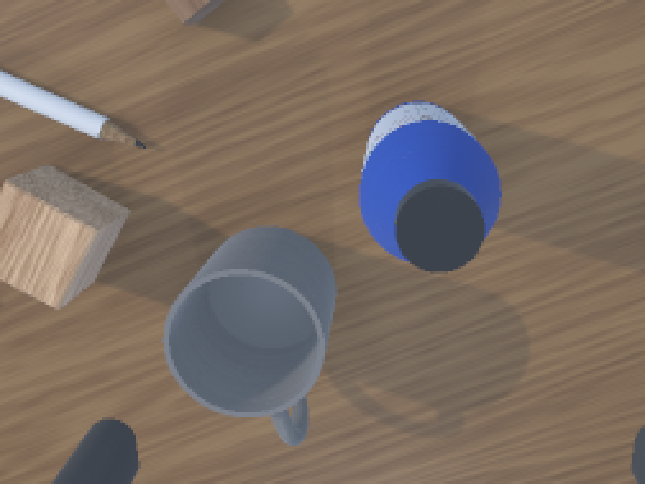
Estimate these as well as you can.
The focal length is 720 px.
**What's the camera's distance to pixel x=259, y=267 in mm?**
353 mm

**The cube at x=47, y=234 is how far from the bottle at x=433, y=208 in mm?**
235 mm

**How far back from the lens is the marker at x=37, y=101 in mm?**
410 mm

**Is pixel x=249, y=451 set back farther from the camera than the cube at x=47, y=234? Reply YES or NO.**
YES

